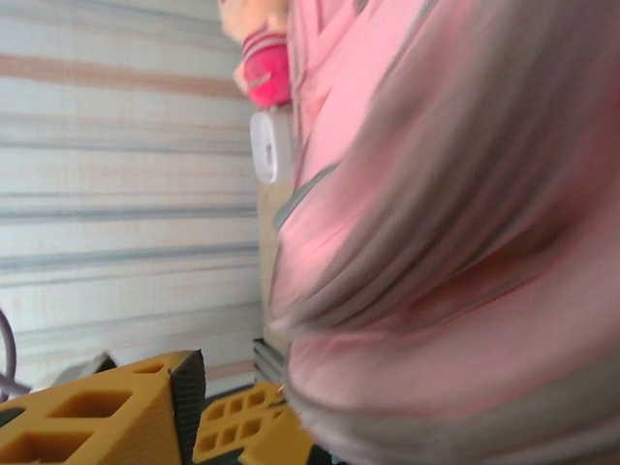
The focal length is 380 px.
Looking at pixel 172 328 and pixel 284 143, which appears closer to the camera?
pixel 284 143

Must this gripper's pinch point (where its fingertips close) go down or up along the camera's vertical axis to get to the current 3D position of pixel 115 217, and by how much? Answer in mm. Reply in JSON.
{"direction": "up", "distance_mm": 59}

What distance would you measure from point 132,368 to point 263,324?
68.2 cm

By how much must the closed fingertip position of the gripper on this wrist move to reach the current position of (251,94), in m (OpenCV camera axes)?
(-0.075, -0.203, 0.368)

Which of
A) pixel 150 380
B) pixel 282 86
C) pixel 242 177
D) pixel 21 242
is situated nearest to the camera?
pixel 150 380

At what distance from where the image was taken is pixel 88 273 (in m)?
0.617

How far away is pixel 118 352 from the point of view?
0.637 m

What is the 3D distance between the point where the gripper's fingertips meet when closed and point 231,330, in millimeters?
660

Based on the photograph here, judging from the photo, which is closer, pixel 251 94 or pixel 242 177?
pixel 251 94

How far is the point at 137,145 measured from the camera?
25.35 inches

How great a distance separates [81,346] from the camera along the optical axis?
2.016 feet

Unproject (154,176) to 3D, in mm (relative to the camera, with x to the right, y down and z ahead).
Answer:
(-274, -95, 657)

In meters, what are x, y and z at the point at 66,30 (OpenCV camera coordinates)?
(-0.392, -0.321, 0.598)

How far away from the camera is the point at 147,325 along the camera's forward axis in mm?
656

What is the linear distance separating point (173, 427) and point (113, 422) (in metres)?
0.017

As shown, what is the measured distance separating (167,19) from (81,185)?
12.79 inches

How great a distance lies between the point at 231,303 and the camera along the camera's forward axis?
716mm

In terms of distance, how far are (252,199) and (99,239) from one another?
27.2cm

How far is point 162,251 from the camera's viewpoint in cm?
66.4

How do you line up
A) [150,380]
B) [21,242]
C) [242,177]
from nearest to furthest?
[150,380]
[21,242]
[242,177]

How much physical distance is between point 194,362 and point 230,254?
0.640 metres

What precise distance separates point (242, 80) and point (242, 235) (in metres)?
0.324

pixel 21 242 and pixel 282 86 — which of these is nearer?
pixel 282 86

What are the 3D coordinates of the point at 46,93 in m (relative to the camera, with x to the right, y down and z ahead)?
(-0.416, -0.217, 0.589)

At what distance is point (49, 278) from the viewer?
1.949ft

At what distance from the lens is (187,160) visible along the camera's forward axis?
67.9 cm
